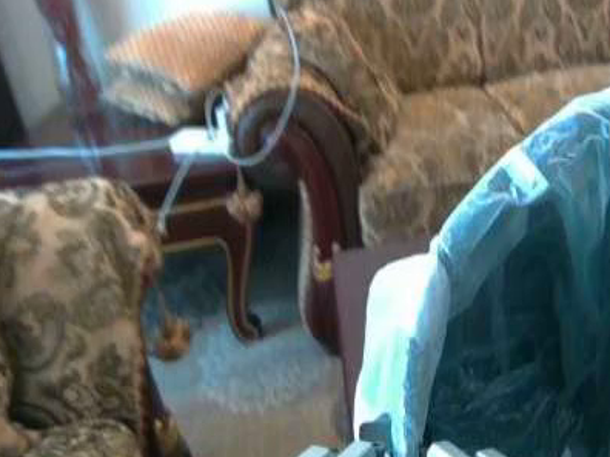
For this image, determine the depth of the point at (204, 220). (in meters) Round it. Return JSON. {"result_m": 1.50}
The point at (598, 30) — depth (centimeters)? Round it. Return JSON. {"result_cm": 176}
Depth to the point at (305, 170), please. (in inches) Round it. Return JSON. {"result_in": 55}
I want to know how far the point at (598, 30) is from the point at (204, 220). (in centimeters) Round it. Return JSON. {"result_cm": 150}
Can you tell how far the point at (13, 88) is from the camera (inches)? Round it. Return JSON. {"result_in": 91}
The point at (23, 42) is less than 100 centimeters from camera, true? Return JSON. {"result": false}
